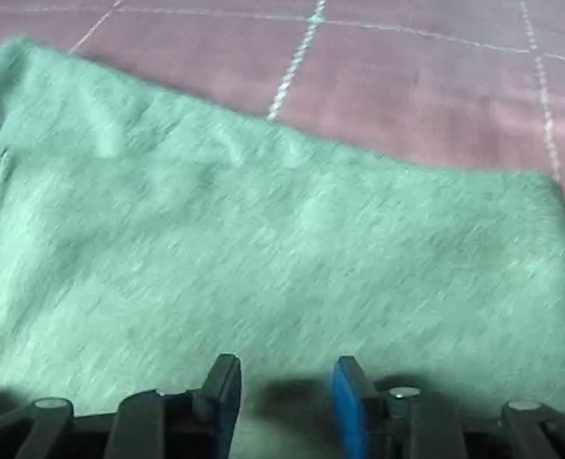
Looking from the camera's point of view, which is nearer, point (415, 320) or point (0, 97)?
point (415, 320)

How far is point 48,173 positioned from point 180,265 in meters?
0.083

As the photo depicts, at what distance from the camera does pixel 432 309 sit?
18.9cm

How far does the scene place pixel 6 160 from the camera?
234 mm

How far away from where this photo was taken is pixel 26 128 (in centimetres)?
26.7

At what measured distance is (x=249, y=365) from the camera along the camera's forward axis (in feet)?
0.587

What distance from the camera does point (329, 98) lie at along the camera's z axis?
292mm

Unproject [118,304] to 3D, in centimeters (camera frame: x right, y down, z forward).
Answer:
(-6.1, 2.8, 19.6)

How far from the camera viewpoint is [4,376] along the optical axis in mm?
176

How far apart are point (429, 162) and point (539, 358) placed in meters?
0.118

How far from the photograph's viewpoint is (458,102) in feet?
0.954

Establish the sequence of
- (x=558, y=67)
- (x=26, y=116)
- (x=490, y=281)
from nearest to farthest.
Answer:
(x=490, y=281) → (x=26, y=116) → (x=558, y=67)

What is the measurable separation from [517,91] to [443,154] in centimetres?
8.4

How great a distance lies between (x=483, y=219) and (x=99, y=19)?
0.302 metres

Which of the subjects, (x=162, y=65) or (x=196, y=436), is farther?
(x=162, y=65)

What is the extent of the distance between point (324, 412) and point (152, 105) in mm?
174

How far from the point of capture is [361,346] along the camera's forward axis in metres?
0.181

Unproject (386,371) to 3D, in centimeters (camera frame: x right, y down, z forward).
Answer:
(3.5, 4.8, 17.5)

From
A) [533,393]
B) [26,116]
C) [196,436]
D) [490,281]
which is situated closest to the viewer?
[196,436]

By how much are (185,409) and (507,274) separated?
0.144 meters

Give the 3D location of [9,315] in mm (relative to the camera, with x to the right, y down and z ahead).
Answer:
(-107, 33, 192)

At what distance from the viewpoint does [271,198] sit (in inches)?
8.83

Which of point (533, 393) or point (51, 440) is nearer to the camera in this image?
point (51, 440)
